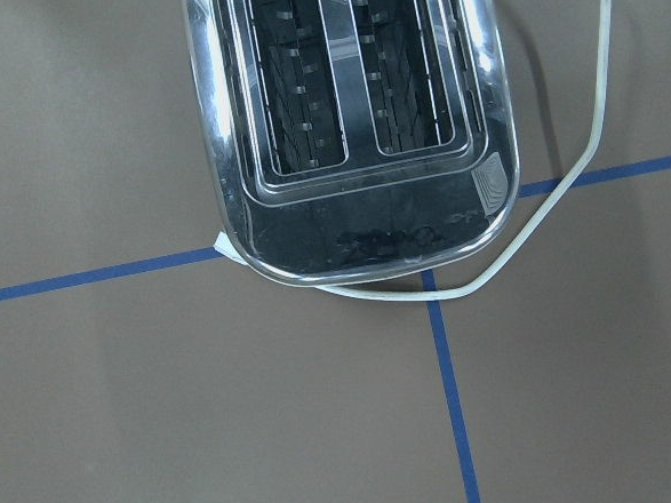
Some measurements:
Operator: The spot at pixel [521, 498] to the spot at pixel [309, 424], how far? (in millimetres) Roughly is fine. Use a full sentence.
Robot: The spot at pixel [521, 498] and the spot at pixel [309, 424] sit about 178 millimeters from each other.
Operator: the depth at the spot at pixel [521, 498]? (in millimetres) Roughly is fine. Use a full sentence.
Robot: The spot at pixel [521, 498] has a depth from the camera of 418 millimeters.
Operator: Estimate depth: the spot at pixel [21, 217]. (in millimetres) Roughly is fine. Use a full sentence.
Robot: The scene depth at the spot at pixel [21, 217] is 465 millimeters.
